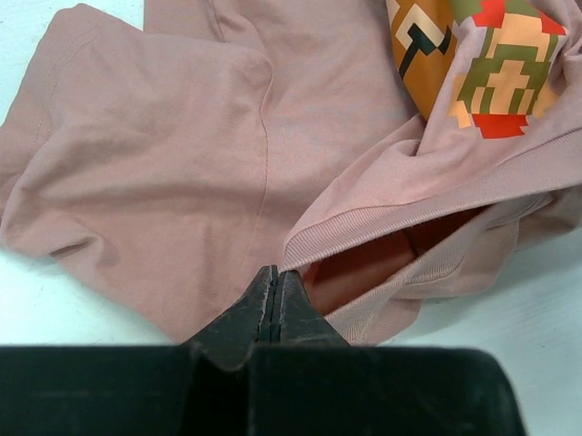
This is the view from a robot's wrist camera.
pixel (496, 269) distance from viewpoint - 22.5 cm
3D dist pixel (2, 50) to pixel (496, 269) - 32.3 cm
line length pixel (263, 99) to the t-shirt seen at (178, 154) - 6.3 cm
